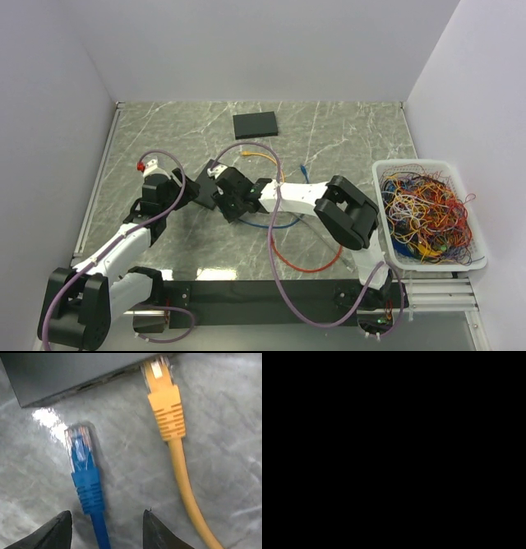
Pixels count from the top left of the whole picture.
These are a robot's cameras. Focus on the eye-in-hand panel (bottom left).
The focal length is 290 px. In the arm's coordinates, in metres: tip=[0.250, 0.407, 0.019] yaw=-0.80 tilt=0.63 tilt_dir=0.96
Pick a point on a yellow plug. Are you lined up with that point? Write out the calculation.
Yellow plug: pixel (162, 398)
Going straight down, the gripper lands at: (105, 518)
Offset right in the image: about 0.027 m
Offset up in the image: about 0.060 m
Image right, in the arm's axes = (cos(yaw), sin(yaw)) = (cos(-0.80), sin(-0.80)) = (0.697, -0.717)
Image up, in the arm's axes = (-sin(yaw), cos(yaw)) = (0.717, 0.697)
Move = offset right * image right + offset up * image up = 0.027 * (0.697, -0.717) + 0.060 * (0.717, 0.697) = (0.062, 0.022) m
Target = tip + move = (0.250, 0.407) + (0.062, 0.022) = (0.312, 0.429) m
Length of the move = sqrt(0.062^2 + 0.022^2) = 0.066 m
Lined up (within 0.02 m)? 0.066 >= 0.02, so no
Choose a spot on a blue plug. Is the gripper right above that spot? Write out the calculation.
Blue plug: pixel (82, 459)
Going straight down, the gripper lands at: (105, 518)
Offset right in the image: about -0.010 m
Offset up in the image: about 0.032 m
Image right, in the arm's axes = (cos(yaw), sin(yaw)) = (cos(-0.80), sin(-0.80)) = (0.697, -0.717)
Image up, in the arm's axes = (-sin(yaw), cos(yaw)) = (0.717, 0.697)
Move = offset right * image right + offset up * image up = -0.010 * (0.697, -0.717) + 0.032 * (0.717, 0.697) = (0.016, 0.029) m
Target = tip + move = (0.250, 0.407) + (0.016, 0.029) = (0.266, 0.436) m
Length of the move = sqrt(0.016^2 + 0.029^2) = 0.033 m
Lined up (within 0.02 m)? 0.033 >= 0.02, so no
